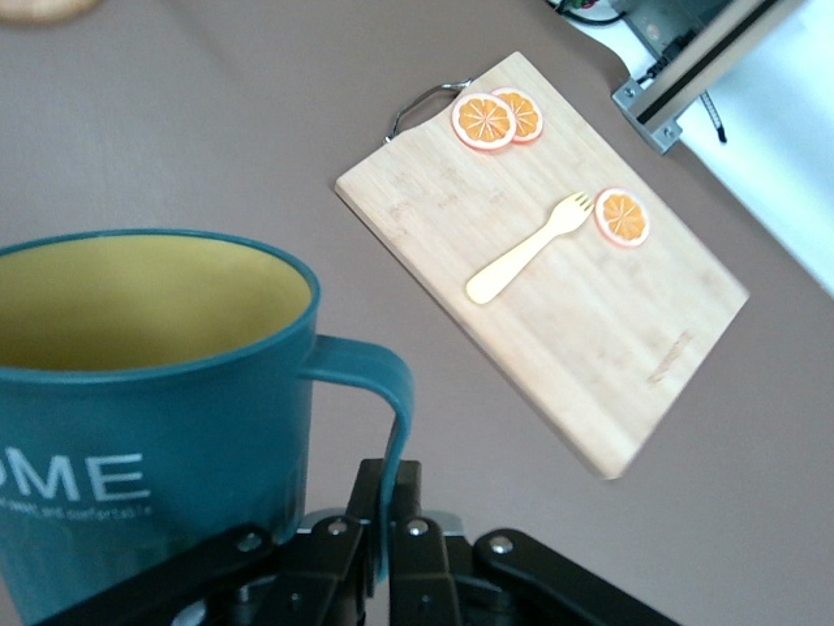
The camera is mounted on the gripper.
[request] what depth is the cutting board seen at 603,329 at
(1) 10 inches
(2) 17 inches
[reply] (2)
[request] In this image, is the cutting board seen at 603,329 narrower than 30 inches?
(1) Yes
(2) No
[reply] (1)
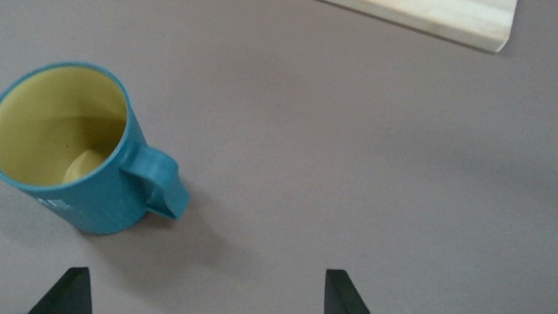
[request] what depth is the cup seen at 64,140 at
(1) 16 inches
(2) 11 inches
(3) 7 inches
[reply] (2)
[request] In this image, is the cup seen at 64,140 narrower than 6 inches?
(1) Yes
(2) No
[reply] (1)
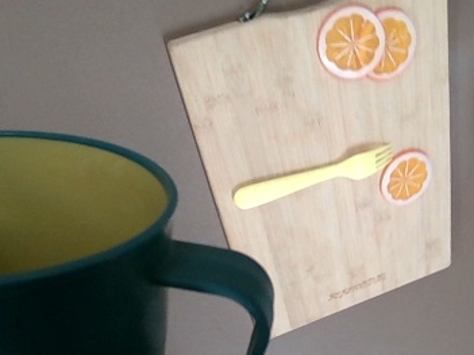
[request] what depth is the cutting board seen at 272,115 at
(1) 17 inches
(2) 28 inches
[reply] (1)
